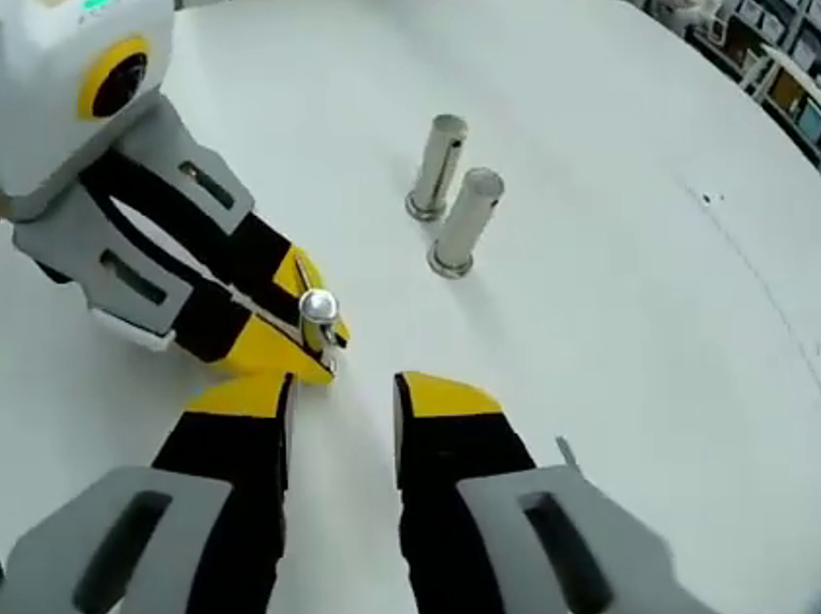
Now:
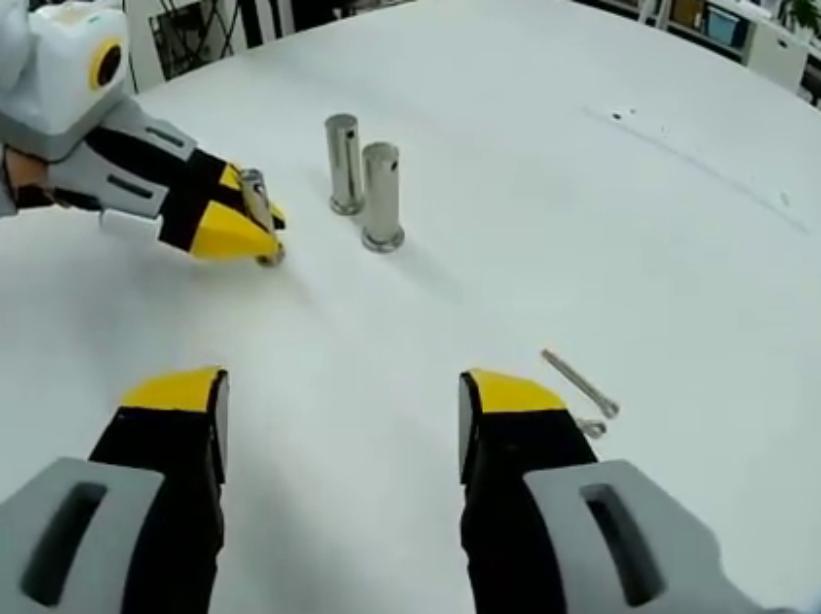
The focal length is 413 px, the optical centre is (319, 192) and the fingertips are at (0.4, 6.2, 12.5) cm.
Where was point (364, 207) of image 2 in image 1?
[440, 217]
